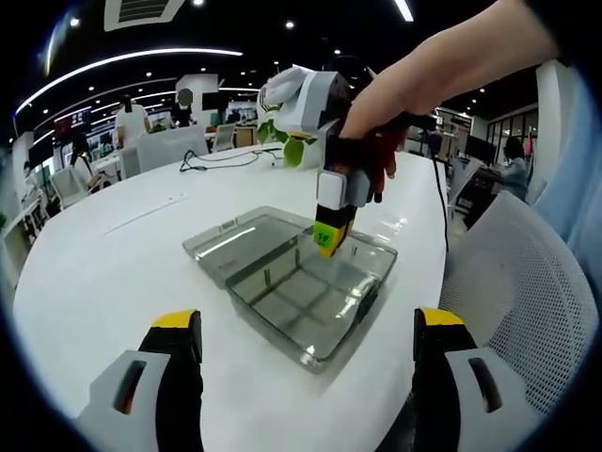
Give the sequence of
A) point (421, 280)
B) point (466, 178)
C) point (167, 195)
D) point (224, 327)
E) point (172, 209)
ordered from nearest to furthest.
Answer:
point (224, 327) < point (421, 280) < point (172, 209) < point (167, 195) < point (466, 178)

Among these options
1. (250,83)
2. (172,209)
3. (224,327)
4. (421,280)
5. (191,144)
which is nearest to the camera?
(224,327)

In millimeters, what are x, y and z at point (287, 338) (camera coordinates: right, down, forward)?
(-13, 81, 125)

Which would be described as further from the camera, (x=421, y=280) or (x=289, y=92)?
(x=421, y=280)

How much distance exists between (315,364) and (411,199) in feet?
1.67

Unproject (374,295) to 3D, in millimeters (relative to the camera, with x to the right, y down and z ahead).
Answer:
(64, 65, 169)

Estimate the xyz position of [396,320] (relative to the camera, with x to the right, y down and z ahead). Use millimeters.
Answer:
(100, 105, 184)

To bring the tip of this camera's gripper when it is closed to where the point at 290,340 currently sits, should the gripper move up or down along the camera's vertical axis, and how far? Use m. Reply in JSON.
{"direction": "down", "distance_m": 0.023}

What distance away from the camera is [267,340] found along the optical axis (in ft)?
0.54

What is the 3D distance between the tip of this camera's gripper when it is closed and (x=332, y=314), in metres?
0.09

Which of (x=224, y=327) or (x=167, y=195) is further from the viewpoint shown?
(x=167, y=195)

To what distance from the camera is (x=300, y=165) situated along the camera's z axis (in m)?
0.66

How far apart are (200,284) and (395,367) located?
9.31 inches

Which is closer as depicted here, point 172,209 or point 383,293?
point 383,293

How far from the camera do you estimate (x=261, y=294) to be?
21.1 cm

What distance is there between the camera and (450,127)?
3.80 metres

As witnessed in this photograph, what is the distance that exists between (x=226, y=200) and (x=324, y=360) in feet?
1.36

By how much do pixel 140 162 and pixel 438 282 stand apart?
4.024ft

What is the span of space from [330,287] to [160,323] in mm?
191

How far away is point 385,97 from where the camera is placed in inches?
4.48

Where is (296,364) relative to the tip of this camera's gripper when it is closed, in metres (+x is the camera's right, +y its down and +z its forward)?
(-0.012, 0.064, 0.027)

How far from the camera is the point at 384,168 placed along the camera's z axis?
6.89 inches

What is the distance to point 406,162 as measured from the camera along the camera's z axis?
1.06m

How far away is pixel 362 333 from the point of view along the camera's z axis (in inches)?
6.79

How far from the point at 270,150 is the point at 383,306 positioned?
993 millimetres

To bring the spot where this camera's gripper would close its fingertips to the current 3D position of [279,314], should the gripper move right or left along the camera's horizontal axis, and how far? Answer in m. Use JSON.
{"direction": "left", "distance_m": 0.031}

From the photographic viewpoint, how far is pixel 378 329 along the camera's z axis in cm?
17.6
